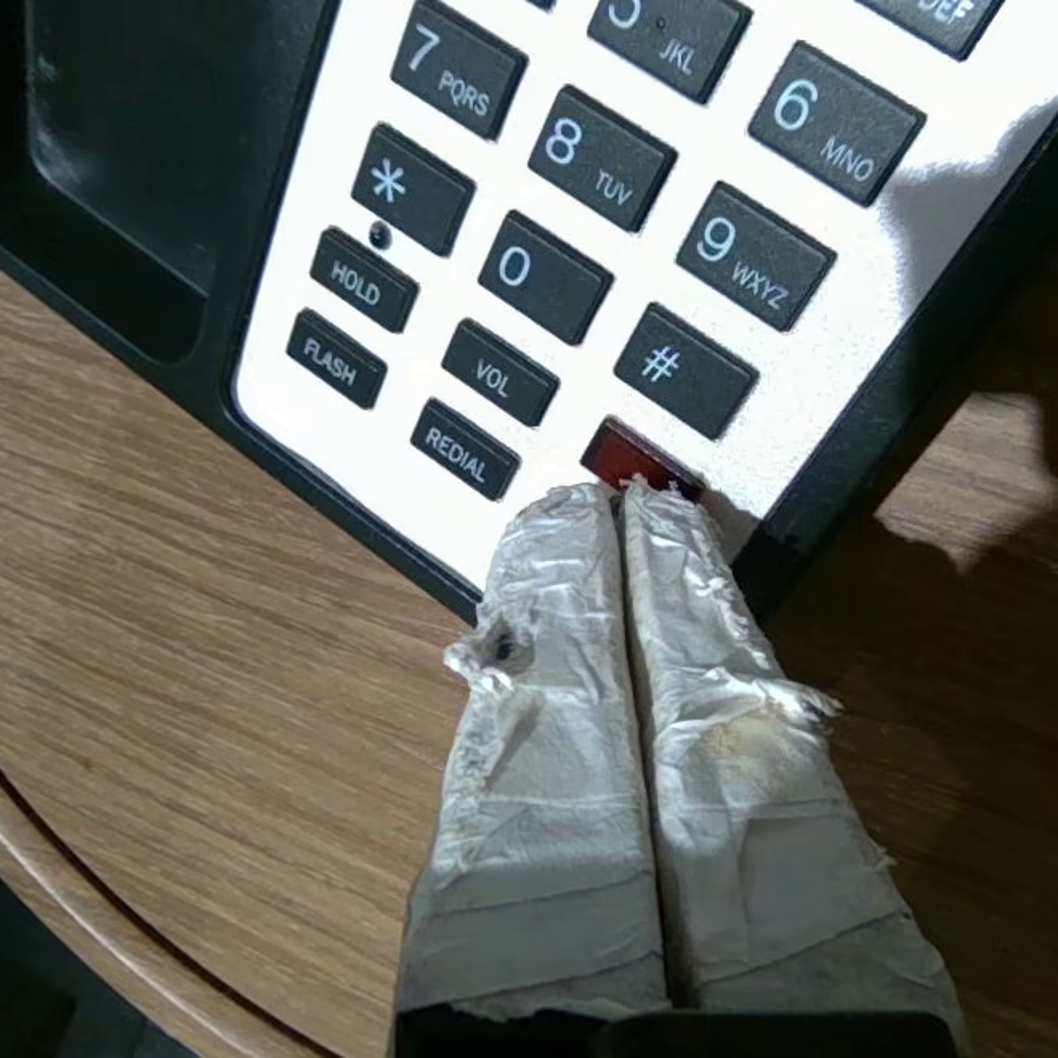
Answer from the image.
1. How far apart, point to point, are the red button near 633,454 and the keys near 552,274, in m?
0.022 m.
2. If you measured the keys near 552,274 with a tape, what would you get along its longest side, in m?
0.014 m.
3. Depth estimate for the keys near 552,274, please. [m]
0.114 m.
